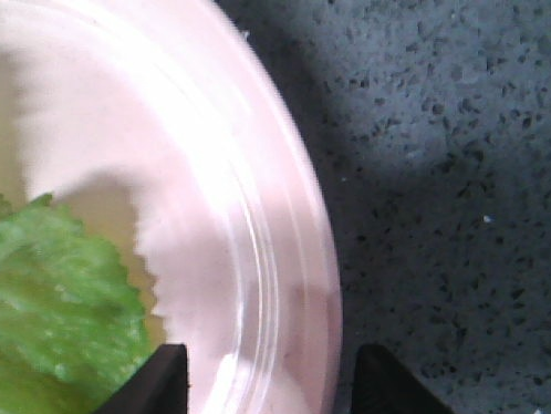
Q: Estimate the sideways and vertical offset of the plate at 133,110 from the gripper's line of sight. (in cm) A rough figure will do. Just the number. Count right and up as positive.
A: [-3, 5]
